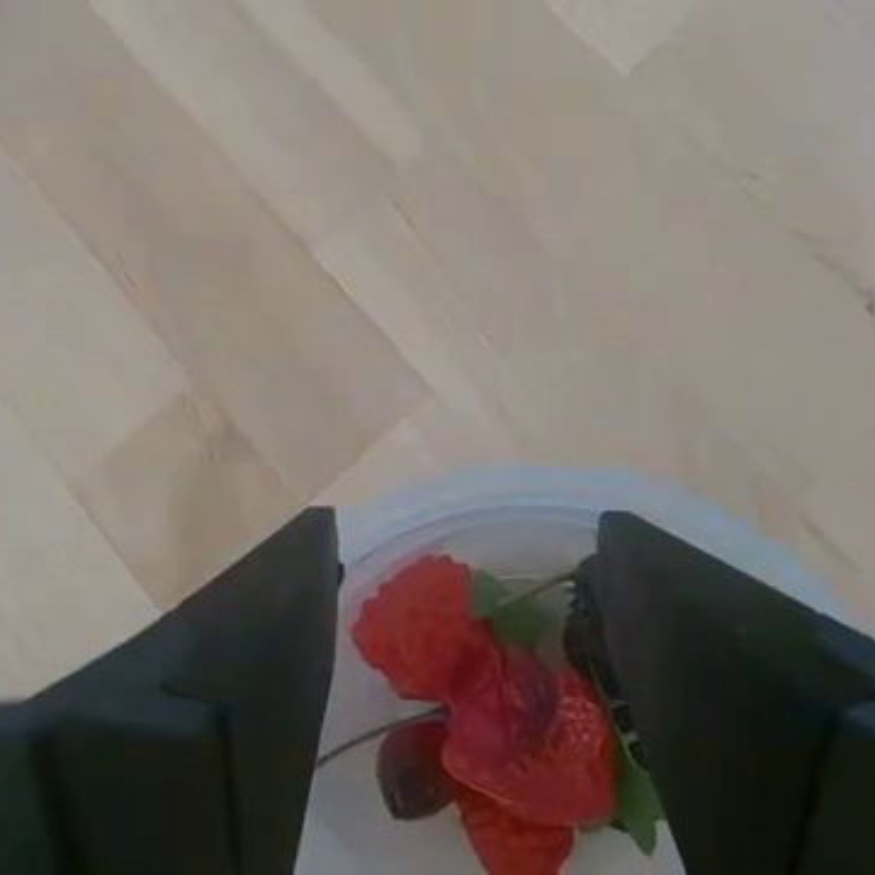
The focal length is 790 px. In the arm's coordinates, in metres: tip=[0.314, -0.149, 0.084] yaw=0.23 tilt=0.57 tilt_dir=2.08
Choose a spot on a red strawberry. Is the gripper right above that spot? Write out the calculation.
Red strawberry: at (421, 633)
Where the gripper would land: (496, 573)
Error right in the picture: about -0.014 m
Error up in the picture: about -0.012 m
Picture right, in the arm's axes = (cos(yaw), sin(yaw)) = (cos(0.23), sin(0.23)) = (0.974, 0.228)
Picture up, in the arm's axes = (-sin(yaw), cos(yaw)) = (-0.228, 0.974)
Move = error right * picture right + error up * picture up = -0.014 * (0.974, 0.228) + (-0.012) * (-0.228, 0.974) = (-0.011, -0.015) m
New position = tip + move = (0.314, -0.149) + (-0.011, -0.015) = (0.303, -0.164) m
Distance to move = sqrt((-0.011)^2 + (-0.015)^2) = 0.019 m
Lined up (within 0.02 m)? 0.019 < 0.02, so yes
